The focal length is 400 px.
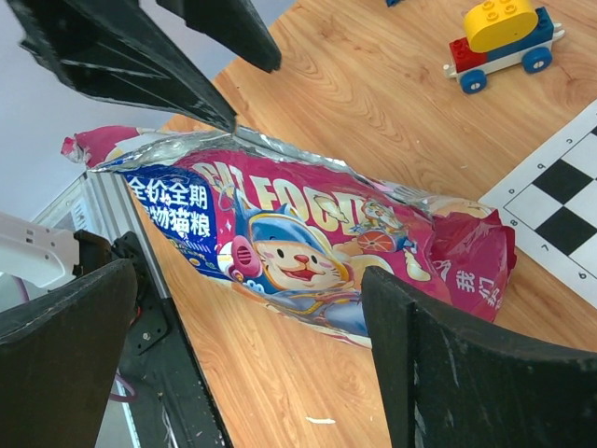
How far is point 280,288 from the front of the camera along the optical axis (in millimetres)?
308

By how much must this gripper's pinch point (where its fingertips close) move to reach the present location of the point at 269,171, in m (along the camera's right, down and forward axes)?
(0.002, -0.048, 0.083)

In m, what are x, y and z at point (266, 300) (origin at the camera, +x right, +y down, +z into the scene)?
(-0.029, 0.066, 0.346)

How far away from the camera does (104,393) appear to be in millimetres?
116

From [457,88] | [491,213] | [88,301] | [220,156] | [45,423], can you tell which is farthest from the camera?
[457,88]

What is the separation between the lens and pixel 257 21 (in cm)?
18.3

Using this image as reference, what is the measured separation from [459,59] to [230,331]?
0.428m

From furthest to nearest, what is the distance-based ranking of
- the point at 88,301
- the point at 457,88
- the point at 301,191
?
1. the point at 457,88
2. the point at 301,191
3. the point at 88,301

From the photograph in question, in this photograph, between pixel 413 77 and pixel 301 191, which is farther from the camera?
pixel 413 77

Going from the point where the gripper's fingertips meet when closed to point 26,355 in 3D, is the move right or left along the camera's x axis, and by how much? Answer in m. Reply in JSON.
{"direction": "left", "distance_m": 0.036}

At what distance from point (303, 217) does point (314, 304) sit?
9.9cm

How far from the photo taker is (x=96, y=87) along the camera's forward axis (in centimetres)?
18.3

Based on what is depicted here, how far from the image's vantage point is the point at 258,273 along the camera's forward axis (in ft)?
1.034

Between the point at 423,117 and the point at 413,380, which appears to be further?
the point at 423,117

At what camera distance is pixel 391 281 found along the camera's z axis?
12.3cm

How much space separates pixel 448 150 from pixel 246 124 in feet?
1.007

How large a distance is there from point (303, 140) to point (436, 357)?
51.1 cm

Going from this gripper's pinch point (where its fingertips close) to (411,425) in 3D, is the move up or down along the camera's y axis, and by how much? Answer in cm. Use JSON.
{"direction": "down", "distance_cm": 3.2}

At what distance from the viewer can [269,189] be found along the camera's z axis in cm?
24.3

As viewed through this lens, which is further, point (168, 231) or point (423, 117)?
point (423, 117)

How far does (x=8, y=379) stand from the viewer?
0.231ft

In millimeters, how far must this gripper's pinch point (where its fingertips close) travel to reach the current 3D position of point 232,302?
400

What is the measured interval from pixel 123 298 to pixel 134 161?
0.160m

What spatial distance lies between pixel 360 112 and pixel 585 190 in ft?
0.877

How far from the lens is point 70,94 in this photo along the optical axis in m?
0.643

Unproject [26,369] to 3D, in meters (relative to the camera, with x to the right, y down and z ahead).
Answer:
(-0.055, 0.030, 0.076)

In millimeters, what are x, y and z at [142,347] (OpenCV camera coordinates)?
(-225, 177, 556)
